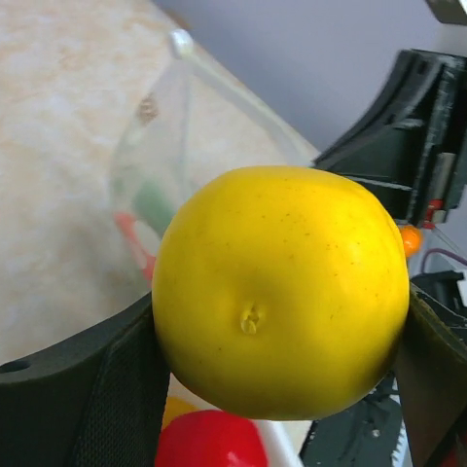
If the arm picks up objects in order from the left of the image to the right, which does it grab first, the yellow lemon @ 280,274 or the red pepper @ 208,438?

the red pepper

If the two were slid sideways, each keeping its distance from the camera, until they overlapped in the picture, which of the yellow lemon or the red pepper @ 208,438 would be on top?

the yellow lemon

Wedging a spacer between the red pepper @ 208,438 and the yellow lemon, should it be placed just right or left of the red pepper @ 208,438 in the image?

right

